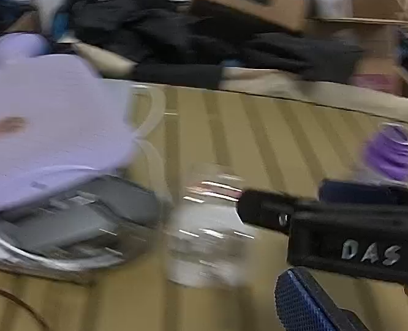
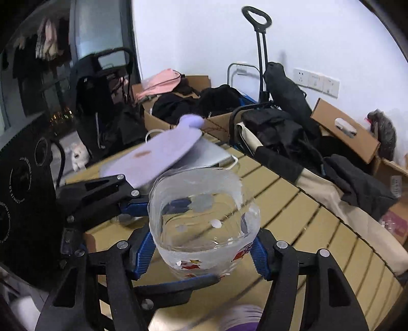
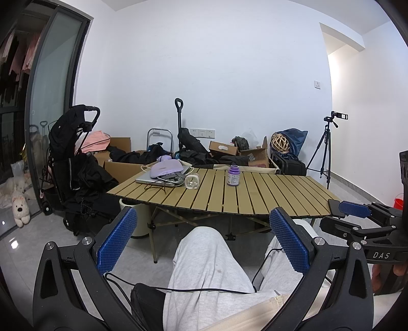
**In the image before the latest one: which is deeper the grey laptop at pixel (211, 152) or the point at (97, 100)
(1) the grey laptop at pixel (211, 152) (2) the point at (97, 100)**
2

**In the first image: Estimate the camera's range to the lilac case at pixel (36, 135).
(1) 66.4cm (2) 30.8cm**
2

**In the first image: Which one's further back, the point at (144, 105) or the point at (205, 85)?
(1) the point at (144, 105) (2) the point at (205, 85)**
2

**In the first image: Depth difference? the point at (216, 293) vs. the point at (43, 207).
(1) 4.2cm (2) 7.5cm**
1

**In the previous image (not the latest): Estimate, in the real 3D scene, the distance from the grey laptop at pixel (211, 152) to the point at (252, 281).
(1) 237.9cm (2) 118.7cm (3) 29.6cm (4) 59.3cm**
3

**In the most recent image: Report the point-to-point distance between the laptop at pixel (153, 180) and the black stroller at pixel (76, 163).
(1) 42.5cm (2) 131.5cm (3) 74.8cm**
3

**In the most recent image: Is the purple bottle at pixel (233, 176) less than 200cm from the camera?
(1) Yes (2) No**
1

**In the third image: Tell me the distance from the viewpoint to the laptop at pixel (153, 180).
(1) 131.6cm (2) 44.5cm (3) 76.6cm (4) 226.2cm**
3

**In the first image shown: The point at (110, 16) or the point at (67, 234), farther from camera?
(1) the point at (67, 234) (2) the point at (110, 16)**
2

